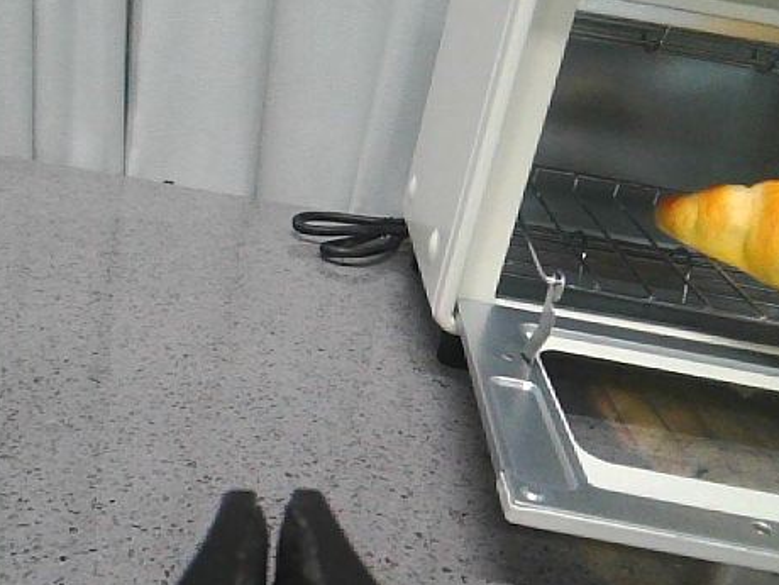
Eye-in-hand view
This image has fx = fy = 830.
**Does the bread at pixel (x=759, y=228) lie left or right of the jaws?
[A] left [B] right**
B

